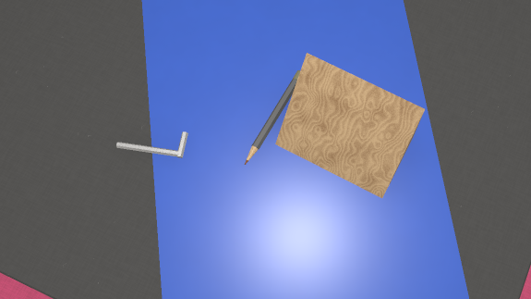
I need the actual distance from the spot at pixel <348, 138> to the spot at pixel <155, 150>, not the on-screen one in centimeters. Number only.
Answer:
23
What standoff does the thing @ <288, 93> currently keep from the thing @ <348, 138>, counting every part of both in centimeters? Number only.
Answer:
1
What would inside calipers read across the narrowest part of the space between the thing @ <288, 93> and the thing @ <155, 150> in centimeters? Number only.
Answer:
7
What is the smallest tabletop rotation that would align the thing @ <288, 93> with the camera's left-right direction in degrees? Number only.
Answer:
60
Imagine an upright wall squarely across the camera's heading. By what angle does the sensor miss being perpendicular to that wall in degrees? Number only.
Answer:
18
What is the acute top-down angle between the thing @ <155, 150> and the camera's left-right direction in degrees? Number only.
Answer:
10
